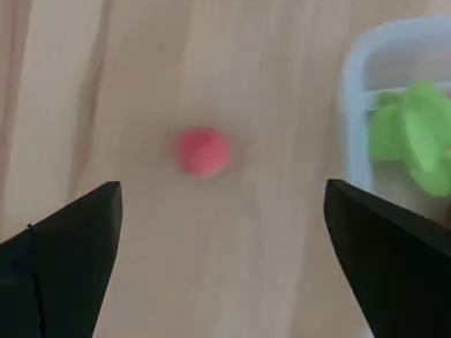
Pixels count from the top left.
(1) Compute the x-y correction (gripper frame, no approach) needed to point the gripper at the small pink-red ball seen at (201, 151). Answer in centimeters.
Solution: 0.2 centimeters left; 2.6 centimeters down
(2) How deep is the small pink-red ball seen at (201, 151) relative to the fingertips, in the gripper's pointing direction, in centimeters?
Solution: 9.3 centimeters
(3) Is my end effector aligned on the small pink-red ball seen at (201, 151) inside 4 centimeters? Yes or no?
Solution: yes
